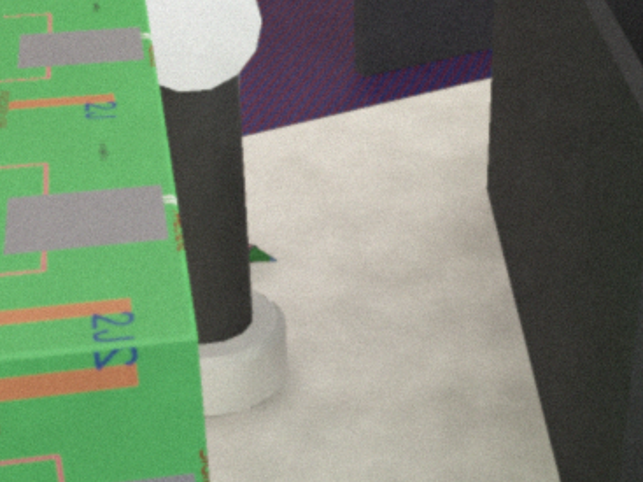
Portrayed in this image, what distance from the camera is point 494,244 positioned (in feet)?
2.690

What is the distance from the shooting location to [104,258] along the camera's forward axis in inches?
10.11

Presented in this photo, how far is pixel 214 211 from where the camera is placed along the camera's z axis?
2.086 ft

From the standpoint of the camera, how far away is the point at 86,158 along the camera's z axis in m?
0.294

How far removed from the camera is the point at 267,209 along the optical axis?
866 mm

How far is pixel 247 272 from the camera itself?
0.669 m

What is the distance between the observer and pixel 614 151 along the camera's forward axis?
1.614 feet

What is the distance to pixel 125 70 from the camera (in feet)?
1.106

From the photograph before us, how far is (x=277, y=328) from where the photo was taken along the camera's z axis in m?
0.682

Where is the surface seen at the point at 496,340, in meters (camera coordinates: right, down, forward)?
(0.094, 0.053, 0.728)

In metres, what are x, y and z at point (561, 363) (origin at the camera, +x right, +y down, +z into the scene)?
(0.108, 0.055, 0.613)
